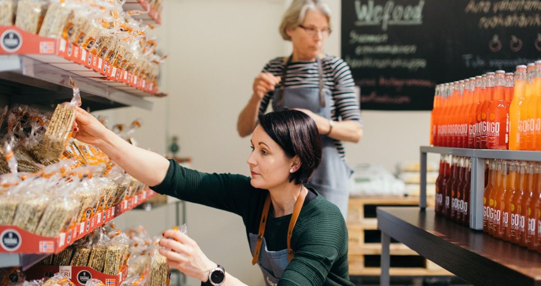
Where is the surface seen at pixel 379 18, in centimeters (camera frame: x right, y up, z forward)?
(92, 105, 438)

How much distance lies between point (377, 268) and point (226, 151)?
164cm

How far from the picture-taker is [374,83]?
4383mm

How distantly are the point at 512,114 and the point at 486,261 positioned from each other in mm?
594

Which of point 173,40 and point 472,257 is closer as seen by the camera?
point 472,257

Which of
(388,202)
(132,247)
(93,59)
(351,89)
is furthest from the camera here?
(388,202)

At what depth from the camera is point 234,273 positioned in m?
4.57

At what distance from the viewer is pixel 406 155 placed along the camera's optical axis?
4.46 metres

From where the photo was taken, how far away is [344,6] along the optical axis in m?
4.39

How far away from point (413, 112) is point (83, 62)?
347 cm

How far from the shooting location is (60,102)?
6.83 ft

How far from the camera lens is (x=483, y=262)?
159 cm

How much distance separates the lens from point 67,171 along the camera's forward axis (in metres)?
1.44

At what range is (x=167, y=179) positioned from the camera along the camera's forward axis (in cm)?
192

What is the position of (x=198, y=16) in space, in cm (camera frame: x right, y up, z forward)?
(-63, 111, 454)

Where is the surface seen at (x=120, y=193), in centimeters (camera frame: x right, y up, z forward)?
(-54, -18, 186)

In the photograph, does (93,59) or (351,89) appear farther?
(351,89)

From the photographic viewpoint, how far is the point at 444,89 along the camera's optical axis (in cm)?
245

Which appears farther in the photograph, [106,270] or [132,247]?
[132,247]

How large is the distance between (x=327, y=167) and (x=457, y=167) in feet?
2.14

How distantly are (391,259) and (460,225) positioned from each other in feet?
5.89

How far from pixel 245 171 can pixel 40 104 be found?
2638 millimetres

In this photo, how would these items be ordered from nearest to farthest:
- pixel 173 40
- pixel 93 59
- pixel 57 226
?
pixel 57 226 < pixel 93 59 < pixel 173 40
